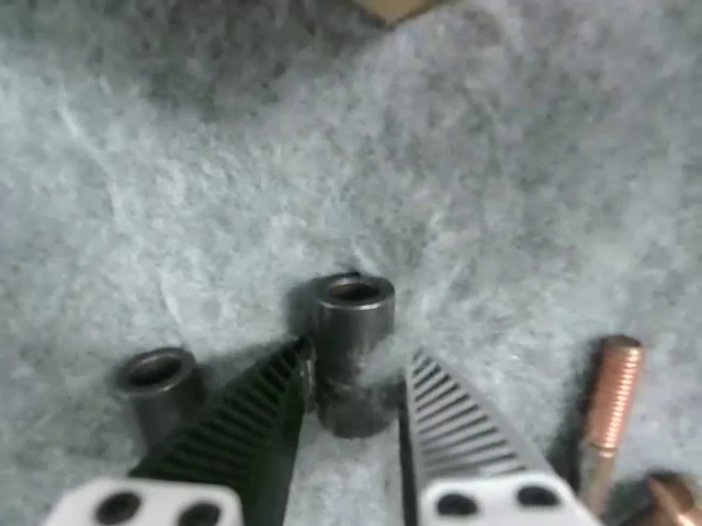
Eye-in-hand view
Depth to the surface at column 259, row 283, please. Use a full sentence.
Looking through the camera, the surface at column 259, row 283 is about 10.9 centimeters away.

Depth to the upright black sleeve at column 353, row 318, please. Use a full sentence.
Looking through the camera, the upright black sleeve at column 353, row 318 is about 10.0 centimeters away.

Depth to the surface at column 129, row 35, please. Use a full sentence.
Looking through the camera, the surface at column 129, row 35 is about 8.8 centimeters away.

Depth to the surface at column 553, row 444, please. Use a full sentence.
Looking through the camera, the surface at column 553, row 444 is about 12.8 centimeters away.

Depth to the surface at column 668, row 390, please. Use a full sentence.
Looking through the camera, the surface at column 668, row 390 is about 12.0 centimeters away.

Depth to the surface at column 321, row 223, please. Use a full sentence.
Looking through the camera, the surface at column 321, row 223 is about 10.3 centimeters away.

